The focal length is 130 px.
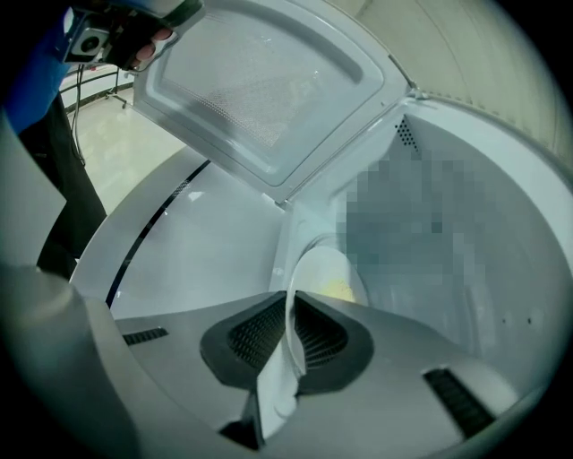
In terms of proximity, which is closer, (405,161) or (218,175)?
(405,161)

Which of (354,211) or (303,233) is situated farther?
(354,211)

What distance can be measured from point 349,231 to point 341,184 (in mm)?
109

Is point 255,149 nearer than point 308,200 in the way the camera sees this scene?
Yes

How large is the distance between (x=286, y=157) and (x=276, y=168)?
0.073 ft

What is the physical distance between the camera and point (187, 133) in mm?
149

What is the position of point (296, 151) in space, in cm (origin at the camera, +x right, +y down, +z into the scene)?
(1.2, -9.6, 15.6)

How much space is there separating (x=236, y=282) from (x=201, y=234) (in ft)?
0.22

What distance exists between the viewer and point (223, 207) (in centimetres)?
16.8

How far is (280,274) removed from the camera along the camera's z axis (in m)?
0.14

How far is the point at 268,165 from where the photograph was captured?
0.18 meters

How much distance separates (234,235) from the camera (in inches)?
6.38

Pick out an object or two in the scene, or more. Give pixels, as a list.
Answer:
- white plate (315, 267)
- microwave (466, 223)

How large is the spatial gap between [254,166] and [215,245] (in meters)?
0.12

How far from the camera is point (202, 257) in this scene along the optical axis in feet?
0.42

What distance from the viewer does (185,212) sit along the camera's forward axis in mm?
135

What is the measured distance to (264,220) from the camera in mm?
200

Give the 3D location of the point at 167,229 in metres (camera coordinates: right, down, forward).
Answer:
(-0.127, 0.001, 0.116)
